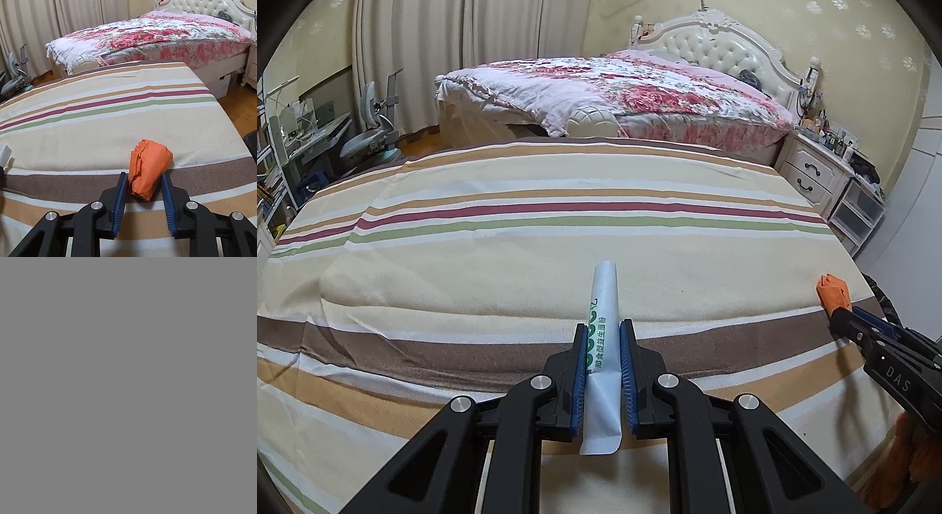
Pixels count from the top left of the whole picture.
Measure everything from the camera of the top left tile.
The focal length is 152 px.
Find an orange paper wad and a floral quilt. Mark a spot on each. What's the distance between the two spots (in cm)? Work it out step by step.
Orange paper wad: pixel (148, 169), depth ~ 11.8 cm
Floral quilt: pixel (160, 37), depth ~ 58.1 cm
Offset in the image plane ~ 49.4 cm
Depth offset = 58.1 - 11.8 = 46.3 cm
Total distance = sqrt(offset in the image plane**2 + depth offset**2) = sqrt(49.4**2 + 46.3**2) = 67.7 cm
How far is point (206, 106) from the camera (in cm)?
19.2
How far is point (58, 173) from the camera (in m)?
0.143
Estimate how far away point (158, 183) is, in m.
0.124
